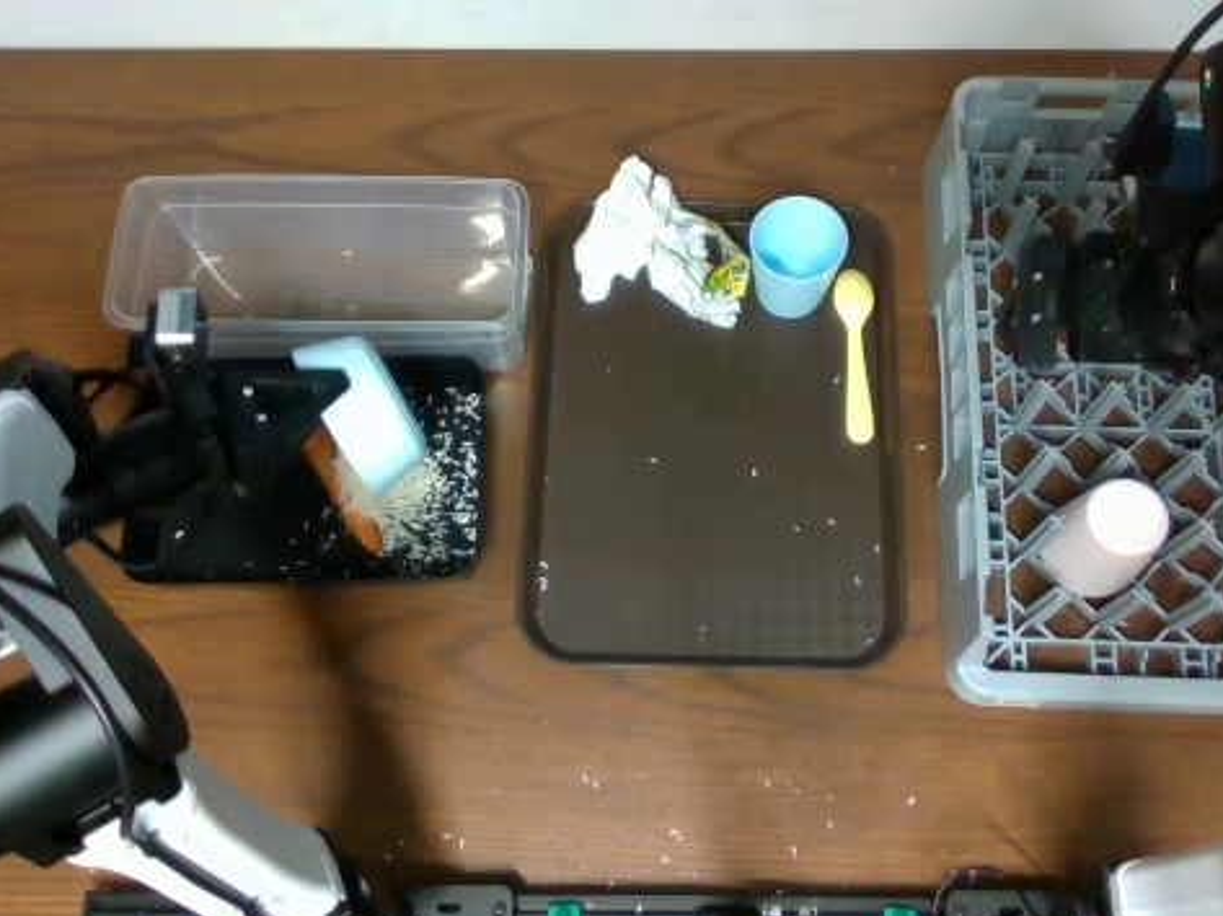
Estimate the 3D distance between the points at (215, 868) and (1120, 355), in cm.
51.4
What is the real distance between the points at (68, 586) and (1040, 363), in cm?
47.1
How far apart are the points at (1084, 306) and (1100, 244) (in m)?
0.032
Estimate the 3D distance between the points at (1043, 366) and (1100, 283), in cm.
5.0
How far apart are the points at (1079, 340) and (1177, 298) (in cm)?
5.3
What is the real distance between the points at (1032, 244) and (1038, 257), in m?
0.007
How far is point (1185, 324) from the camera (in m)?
0.549
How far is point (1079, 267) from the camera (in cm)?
58.9
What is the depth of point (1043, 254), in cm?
60.7
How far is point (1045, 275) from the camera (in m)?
0.607
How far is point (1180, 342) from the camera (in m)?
0.565
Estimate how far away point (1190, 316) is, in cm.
54.4
